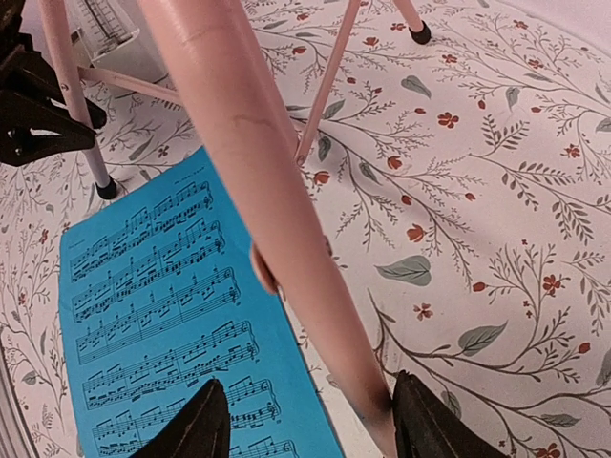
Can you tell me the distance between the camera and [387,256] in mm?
196

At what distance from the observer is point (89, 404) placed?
0.196m

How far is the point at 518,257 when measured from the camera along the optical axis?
17.4cm

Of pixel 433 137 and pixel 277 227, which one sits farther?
pixel 433 137

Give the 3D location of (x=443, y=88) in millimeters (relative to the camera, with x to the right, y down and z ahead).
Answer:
(115, -117, 242)

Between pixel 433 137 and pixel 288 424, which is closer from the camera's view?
pixel 288 424

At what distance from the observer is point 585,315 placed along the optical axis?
14.7 cm

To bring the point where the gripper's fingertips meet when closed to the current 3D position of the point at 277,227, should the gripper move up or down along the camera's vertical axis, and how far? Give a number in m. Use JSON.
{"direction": "up", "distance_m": 0.052}

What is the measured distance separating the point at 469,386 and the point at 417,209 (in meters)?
0.115

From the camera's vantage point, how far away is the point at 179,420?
0.218 ft

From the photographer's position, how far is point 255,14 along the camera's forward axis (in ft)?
1.194

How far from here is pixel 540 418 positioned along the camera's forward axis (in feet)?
0.432

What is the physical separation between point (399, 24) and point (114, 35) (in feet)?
1.075

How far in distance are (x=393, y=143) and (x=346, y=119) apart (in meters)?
0.045

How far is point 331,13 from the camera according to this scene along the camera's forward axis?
32.5 cm

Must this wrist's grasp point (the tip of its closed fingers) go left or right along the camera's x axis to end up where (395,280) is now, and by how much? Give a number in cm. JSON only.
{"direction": "right", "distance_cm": 5.2}

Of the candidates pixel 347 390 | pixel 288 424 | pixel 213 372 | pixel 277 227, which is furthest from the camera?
pixel 213 372

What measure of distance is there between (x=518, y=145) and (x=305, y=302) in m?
0.225

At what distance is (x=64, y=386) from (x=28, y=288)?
13.4 centimetres

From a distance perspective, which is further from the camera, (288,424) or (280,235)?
(288,424)

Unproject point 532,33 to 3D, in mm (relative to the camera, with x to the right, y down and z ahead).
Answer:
(244, -209, 250)

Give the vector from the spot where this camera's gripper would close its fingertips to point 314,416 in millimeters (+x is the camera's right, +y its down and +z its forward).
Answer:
(3, 57, 72)

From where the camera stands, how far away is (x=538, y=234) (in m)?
0.176

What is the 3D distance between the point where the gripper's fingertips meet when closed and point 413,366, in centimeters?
9.7

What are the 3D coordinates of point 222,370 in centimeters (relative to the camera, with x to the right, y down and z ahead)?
(-5.4, 9.2, 18.9)

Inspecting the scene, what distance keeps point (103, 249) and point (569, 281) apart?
1.195ft

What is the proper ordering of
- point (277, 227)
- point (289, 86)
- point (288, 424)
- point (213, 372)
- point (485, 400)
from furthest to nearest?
point (289, 86), point (213, 372), point (288, 424), point (485, 400), point (277, 227)
